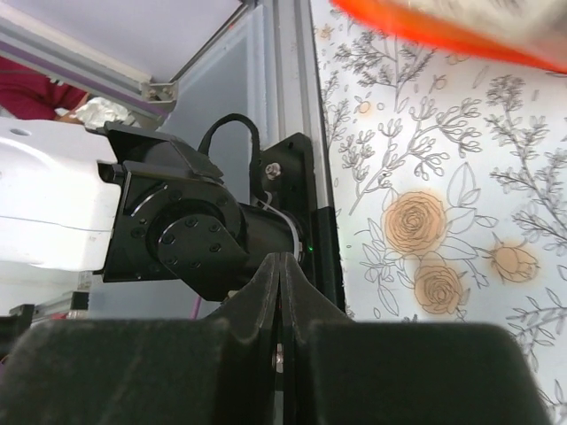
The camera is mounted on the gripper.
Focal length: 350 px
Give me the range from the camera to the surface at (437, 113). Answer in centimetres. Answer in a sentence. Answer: The surface at (437, 113) has a depth from the camera of 21 cm.
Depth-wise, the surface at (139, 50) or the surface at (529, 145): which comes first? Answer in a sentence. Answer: Weighing the surface at (139, 50) against the surface at (529, 145) for camera distance, the nearer is the surface at (529, 145).
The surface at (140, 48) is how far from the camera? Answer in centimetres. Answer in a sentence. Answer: From the look of it, the surface at (140, 48) is 47 cm from the camera.
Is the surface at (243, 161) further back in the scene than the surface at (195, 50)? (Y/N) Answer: N
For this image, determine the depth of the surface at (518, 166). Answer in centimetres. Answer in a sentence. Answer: The camera's distance to the surface at (518, 166) comes out to 18 cm.
